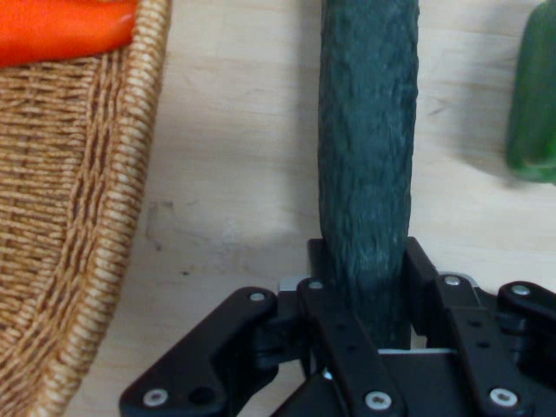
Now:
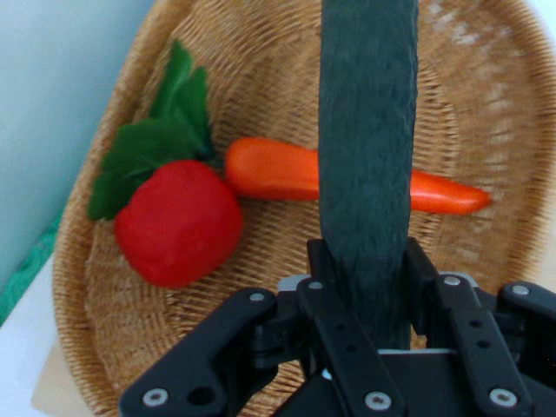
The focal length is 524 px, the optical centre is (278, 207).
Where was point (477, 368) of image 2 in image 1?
on the gripper
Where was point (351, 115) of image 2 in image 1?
moved
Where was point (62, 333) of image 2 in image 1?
out of view
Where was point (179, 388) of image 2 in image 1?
on the gripper
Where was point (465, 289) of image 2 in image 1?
on the gripper
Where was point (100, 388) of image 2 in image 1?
out of view
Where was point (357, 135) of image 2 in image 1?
moved
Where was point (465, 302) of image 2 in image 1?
on the gripper
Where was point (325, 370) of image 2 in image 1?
on the gripper
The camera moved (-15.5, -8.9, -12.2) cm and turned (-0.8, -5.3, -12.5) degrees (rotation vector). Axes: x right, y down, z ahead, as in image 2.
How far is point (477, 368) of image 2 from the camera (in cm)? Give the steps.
In image 1: it moves with the camera, so can't triangulate
Estimated depth ≈ 10.3 cm
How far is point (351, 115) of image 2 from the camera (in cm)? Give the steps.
In image 1: it moved, so can't triangulate
Estimated depth ≈ 16.9 cm
